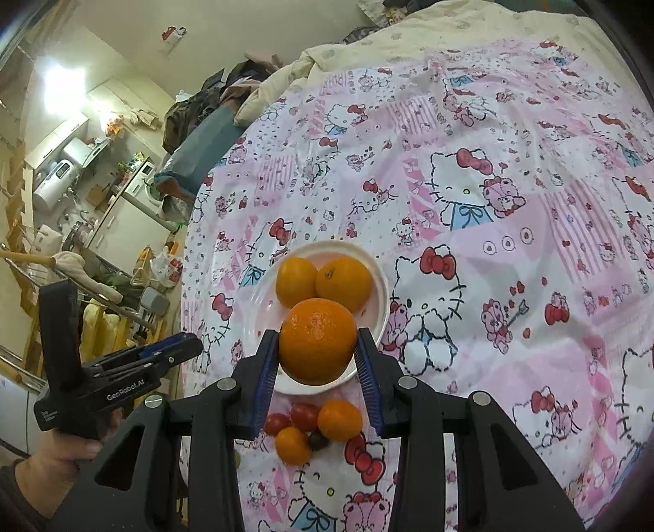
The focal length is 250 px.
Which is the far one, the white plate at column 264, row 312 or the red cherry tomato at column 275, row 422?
white plate
